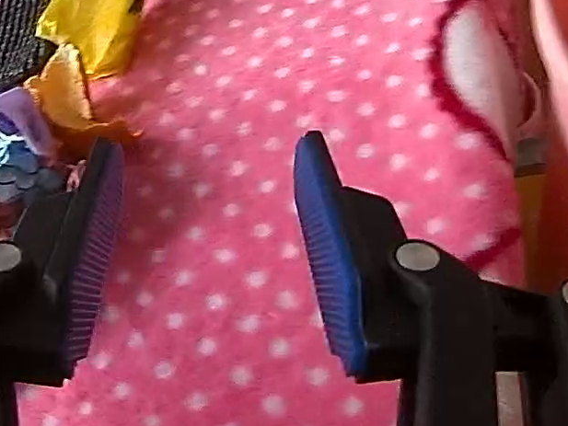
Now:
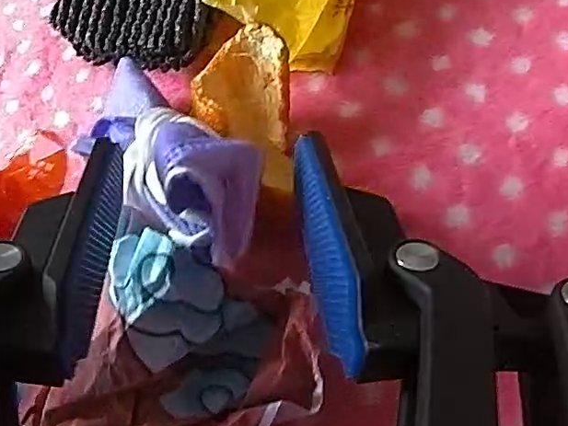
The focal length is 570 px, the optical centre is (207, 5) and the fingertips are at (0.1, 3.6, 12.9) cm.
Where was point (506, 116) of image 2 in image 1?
[217, 79]
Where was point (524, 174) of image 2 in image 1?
[224, 107]
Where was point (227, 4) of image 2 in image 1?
[50, 35]
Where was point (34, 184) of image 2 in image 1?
out of view
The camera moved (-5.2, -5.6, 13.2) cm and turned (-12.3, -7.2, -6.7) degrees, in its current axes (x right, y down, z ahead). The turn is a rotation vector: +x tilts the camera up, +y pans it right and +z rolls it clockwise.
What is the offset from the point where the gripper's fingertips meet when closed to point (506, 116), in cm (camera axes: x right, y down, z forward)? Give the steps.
Match in image 1: (217, 79)
Lens distortion: too large to triangulate
Estimated depth ≈ 15.5 cm
Right of the camera ≈ 9.2 cm
Down from the camera ≈ 3.4 cm
Offset = (right, down, depth) − fingertips = (9.2, 3.4, 15.5) − (0.1, 3.6, 12.9) = (9.1, -0.2, 2.6) cm
Is that point where the fingertips would close? no
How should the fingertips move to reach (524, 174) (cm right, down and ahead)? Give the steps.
Match in image 1: (224, 107)
Lens distortion: too large to triangulate
Estimated depth ≈ 14.1 cm
Right of the camera ≈ 9.2 cm
Down from the camera ≈ 4.9 cm
Offset = (right, down, depth) − fingertips = (9.2, 4.9, 14.1) − (0.1, 3.6, 12.9) = (9.1, 1.3, 1.2) cm
Is that point where the fingertips would close? no
